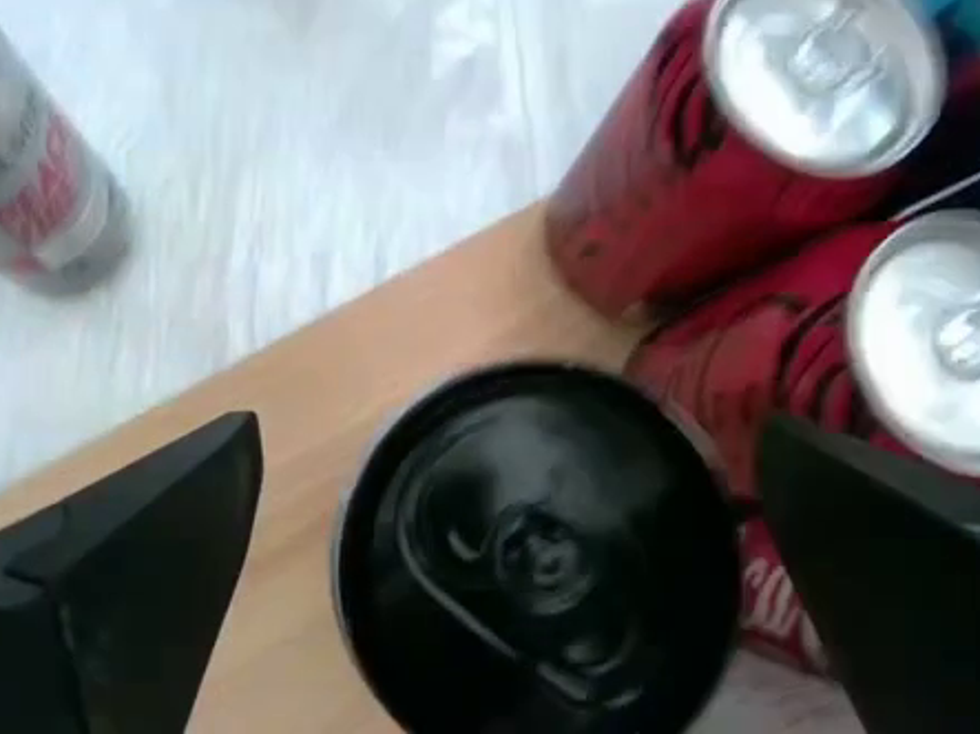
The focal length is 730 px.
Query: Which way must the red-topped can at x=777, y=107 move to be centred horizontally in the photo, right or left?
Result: left
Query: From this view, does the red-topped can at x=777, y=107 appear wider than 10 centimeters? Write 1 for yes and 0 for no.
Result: 0
